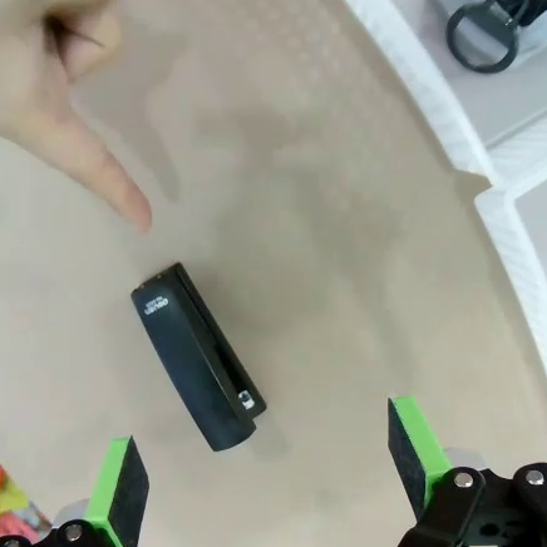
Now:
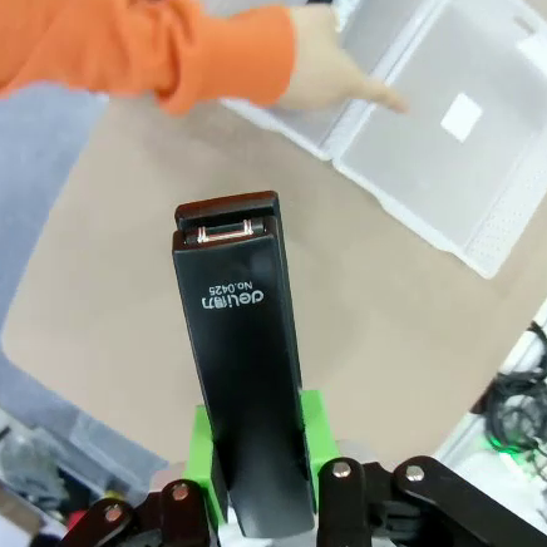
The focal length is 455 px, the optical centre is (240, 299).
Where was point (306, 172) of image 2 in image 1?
[450, 191]
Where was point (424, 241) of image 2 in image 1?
[537, 365]
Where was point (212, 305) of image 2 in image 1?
moved
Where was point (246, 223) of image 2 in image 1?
moved
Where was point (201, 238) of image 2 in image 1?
moved
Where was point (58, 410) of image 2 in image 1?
out of view
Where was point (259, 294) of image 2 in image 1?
moved
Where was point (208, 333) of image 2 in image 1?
moved
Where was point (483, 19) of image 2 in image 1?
out of view
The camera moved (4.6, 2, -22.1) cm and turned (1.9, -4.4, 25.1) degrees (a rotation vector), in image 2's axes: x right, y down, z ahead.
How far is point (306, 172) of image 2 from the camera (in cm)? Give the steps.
Same point in image 1: (450, 191)
Lens distortion: too large to triangulate
Depth by eye ≈ 49.7 cm
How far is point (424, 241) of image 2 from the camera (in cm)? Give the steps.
Same point in image 1: (537, 365)
Lens distortion: too large to triangulate
Depth by eye ≈ 52.0 cm
